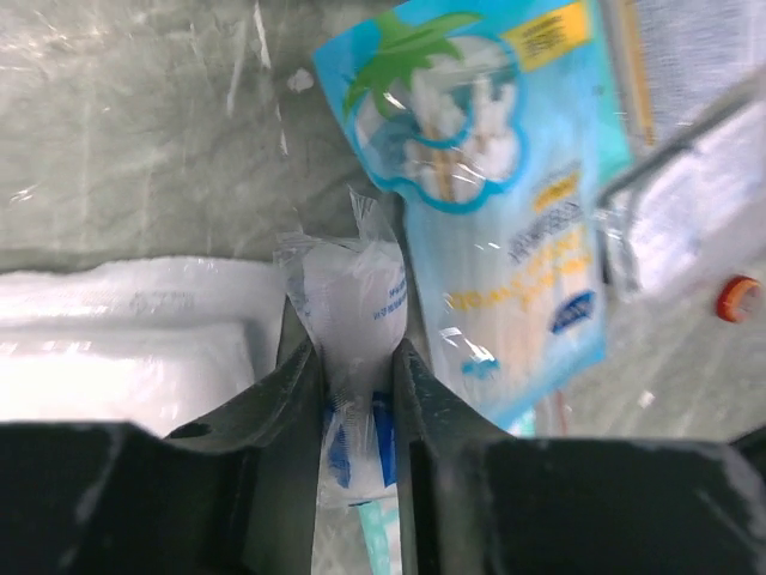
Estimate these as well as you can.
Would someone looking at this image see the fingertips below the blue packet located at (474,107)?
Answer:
yes
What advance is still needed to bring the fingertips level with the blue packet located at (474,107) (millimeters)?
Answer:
48 millimeters
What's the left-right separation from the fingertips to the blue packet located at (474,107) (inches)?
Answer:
1.3 inches to the right
